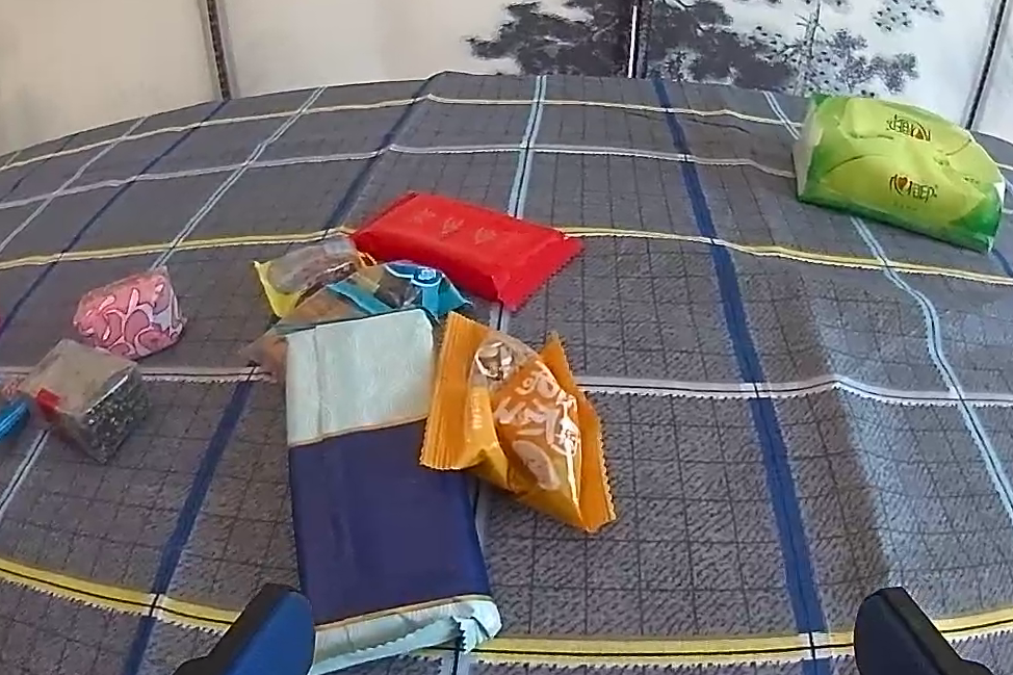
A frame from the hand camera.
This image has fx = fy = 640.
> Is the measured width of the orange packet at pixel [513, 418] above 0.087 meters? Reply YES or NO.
NO
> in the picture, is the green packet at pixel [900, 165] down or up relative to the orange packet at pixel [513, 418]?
up
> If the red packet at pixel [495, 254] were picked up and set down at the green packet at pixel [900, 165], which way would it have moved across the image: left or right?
right
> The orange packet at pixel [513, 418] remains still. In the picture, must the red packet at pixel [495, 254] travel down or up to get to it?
down
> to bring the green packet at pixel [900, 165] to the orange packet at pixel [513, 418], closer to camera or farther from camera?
closer
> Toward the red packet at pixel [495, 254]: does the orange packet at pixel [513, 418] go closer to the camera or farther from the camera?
farther
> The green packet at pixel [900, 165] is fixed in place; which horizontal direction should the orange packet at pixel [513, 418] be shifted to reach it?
right
